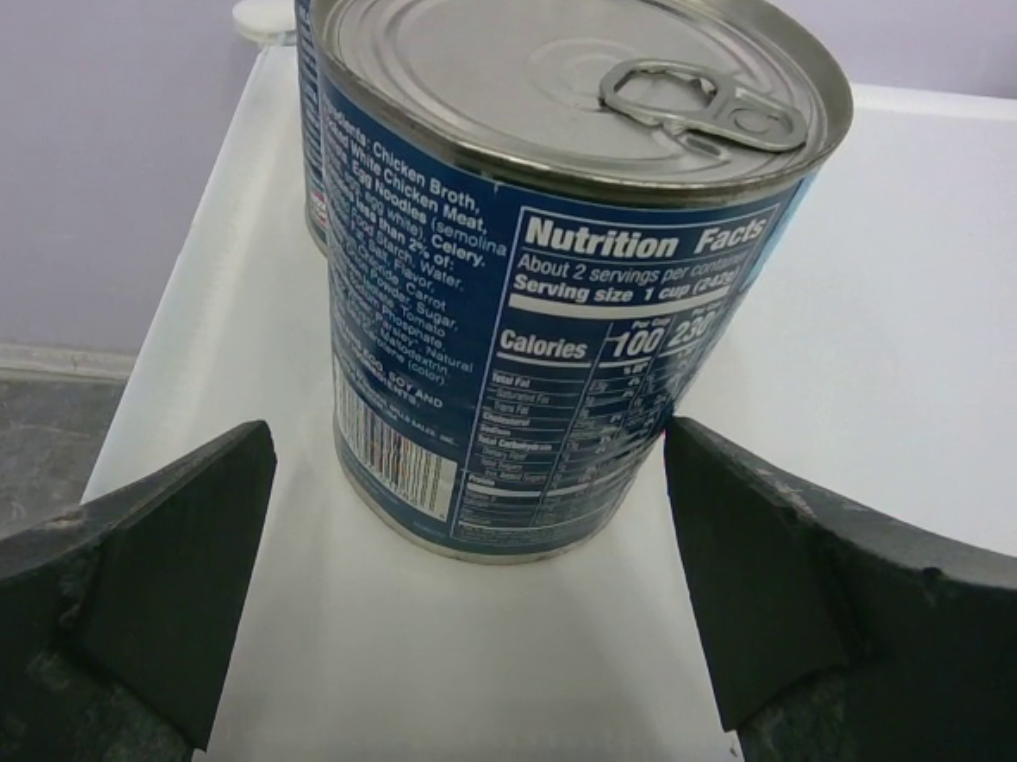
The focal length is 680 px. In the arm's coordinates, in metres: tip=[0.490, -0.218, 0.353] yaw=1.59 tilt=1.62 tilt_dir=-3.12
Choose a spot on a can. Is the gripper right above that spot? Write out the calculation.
Can: pixel (578, 131)
Where the gripper would land: (465, 434)
Error right in the image: about 0.007 m
Error up in the image: about -0.007 m, ignoring height (the point only appears above the landing spot because of the viewpoint)
Image right, in the arm's axes = (cos(yaw), sin(yaw)) = (cos(1.59), sin(1.59)) = (-0.019, 1.000)
Image up, in the arm's axes = (-sin(yaw), cos(yaw)) = (-1.000, -0.019)
Move = error right * image right + error up * image up = 0.007 * (-0.019, 1.000) + (-0.007) * (-1.000, -0.019) = (0.007, 0.007) m
Goal = tip + move = (0.490, -0.218) + (0.007, 0.007) = (0.497, -0.211) m
Distance to move = sqrt(0.007^2 + 0.007^2) = 0.010 m
Lined up (within 0.02 m)? 0.010 < 0.02, so yes
